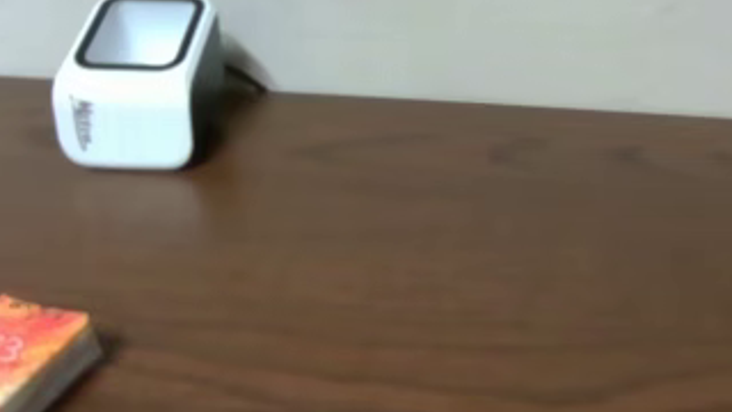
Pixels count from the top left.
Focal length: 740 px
**Question:** Give the 3D distance separating the spot at pixel [225, 371] and the spot at pixel [678, 74]. (in centimeters) Leave out the unit.
**Answer:** 42.7

**Question:** Give the 3D distance separating the spot at pixel [335, 159] and the spot at pixel [149, 65]. (in centimeters) Leave out the unit.
**Answer:** 13.3

**Question:** Give the 3D distance separating the spot at pixel [323, 1] and the spot at pixel [30, 154]. (in centimeters) Leave out the unit.
**Answer:** 23.8

